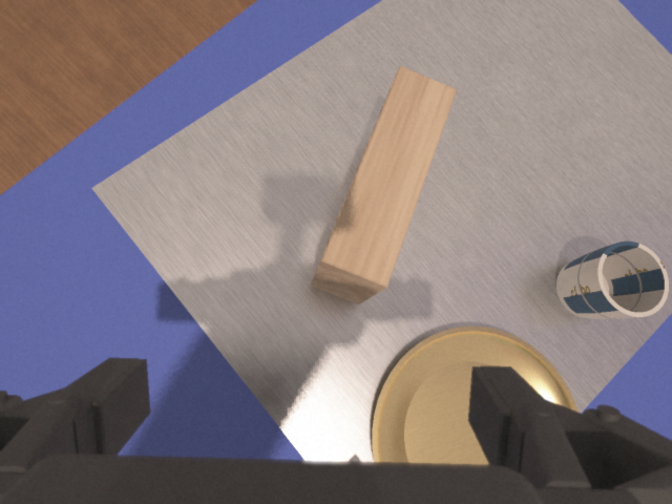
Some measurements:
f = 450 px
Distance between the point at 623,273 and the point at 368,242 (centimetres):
20.1
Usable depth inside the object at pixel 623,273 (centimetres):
4.5
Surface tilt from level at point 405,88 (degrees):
0
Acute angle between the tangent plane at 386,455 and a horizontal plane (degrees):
26
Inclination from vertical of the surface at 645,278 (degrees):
1
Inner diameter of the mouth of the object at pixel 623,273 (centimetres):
4.2
